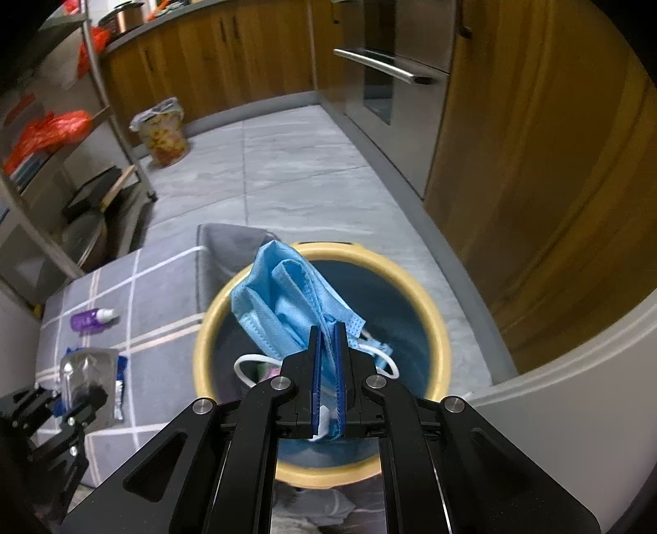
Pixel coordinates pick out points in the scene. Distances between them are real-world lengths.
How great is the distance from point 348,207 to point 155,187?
0.873 metres

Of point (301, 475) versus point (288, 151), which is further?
point (288, 151)

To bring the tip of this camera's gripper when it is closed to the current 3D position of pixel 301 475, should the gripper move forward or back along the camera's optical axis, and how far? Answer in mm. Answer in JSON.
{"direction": "forward", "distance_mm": 35}

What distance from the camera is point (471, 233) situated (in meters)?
0.415

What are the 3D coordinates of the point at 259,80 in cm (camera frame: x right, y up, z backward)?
(-36.8, 101.4, -102.0)

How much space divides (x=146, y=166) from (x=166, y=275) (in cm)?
118.5

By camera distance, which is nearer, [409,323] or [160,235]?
[409,323]

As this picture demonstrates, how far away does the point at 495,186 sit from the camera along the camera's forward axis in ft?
1.043

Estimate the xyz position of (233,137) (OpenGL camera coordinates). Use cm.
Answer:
(-47.8, 66.6, -106.6)

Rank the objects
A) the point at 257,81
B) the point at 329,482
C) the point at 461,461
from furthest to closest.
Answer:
the point at 257,81, the point at 329,482, the point at 461,461

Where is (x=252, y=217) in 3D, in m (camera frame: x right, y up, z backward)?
(-0.229, 0.162, -0.718)

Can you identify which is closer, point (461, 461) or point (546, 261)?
point (461, 461)

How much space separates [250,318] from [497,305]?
1.409ft

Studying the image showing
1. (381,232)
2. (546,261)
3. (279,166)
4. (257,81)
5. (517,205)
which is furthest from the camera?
(257,81)

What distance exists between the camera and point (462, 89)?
29.0cm

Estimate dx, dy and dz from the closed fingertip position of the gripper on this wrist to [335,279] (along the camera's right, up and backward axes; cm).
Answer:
(0.7, 2.7, -19.3)

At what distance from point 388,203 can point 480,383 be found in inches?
21.47

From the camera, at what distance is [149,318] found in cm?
28.9

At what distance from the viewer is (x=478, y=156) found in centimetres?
32.8

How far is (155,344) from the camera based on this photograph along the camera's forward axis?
26.8 cm

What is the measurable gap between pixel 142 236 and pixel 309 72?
1.158 m

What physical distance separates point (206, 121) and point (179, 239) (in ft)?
3.837

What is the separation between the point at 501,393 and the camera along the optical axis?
0.258 m

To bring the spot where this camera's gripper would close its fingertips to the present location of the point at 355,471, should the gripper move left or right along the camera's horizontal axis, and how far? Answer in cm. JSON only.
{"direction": "right", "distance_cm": 2.1}

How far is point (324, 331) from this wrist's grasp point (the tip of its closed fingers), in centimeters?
1.7

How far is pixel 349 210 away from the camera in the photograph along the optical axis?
0.710 meters

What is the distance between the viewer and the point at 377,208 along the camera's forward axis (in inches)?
28.12
